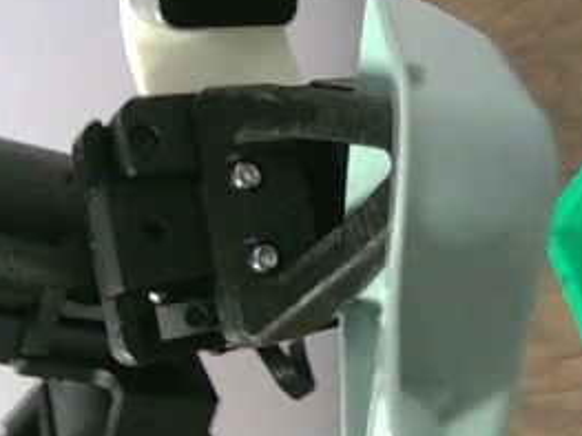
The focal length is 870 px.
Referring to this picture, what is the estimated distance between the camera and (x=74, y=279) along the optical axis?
0.962 ft

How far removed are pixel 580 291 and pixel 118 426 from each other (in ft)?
0.69

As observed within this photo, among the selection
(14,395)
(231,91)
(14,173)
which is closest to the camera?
(231,91)

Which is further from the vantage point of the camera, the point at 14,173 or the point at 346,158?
the point at 14,173

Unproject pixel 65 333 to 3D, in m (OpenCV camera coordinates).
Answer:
(-0.075, 0.039, 0.306)

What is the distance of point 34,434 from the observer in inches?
13.46

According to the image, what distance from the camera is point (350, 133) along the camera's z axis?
19.1cm

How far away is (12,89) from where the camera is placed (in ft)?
2.58

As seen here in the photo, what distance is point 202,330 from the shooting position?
23.5 cm

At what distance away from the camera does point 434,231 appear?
116 mm

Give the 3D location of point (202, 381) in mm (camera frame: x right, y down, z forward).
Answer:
(-31, 59, 316)

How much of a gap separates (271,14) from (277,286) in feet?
0.27

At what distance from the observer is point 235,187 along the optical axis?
218mm

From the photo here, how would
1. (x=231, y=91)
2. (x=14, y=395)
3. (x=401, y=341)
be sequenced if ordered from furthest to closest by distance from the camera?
(x=14, y=395)
(x=231, y=91)
(x=401, y=341)

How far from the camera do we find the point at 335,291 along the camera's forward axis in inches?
8.01

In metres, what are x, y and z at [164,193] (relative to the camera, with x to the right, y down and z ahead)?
(-0.031, -0.006, 0.227)

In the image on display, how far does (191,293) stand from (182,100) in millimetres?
50

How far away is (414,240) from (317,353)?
2.446 ft

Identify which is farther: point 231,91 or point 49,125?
point 49,125

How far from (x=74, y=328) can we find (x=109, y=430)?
0.04 metres

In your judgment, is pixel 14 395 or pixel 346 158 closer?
pixel 346 158

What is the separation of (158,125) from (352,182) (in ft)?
0.17

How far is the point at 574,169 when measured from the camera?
51.7 centimetres
